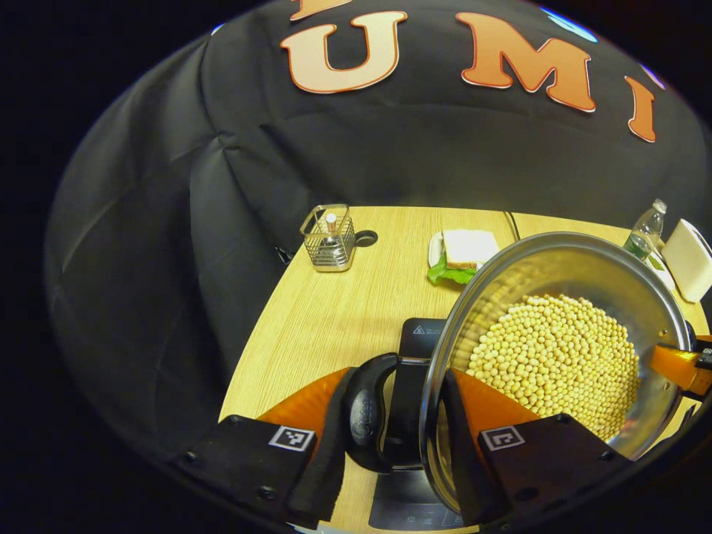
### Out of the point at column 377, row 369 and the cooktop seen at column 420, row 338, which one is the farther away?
Of the point at column 377, row 369 and the cooktop seen at column 420, row 338, the one sitting further away is the cooktop seen at column 420, row 338.

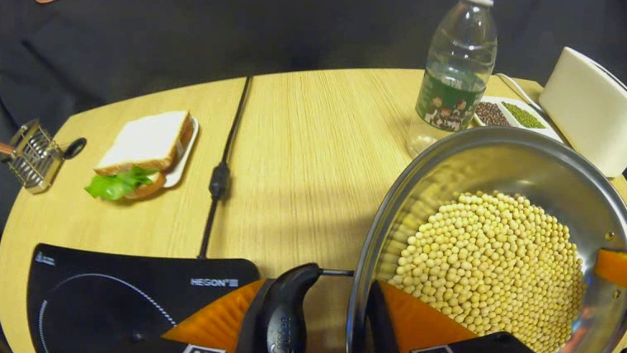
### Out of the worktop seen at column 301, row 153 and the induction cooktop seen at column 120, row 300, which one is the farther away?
Of the worktop seen at column 301, row 153 and the induction cooktop seen at column 120, row 300, the one sitting further away is the worktop.

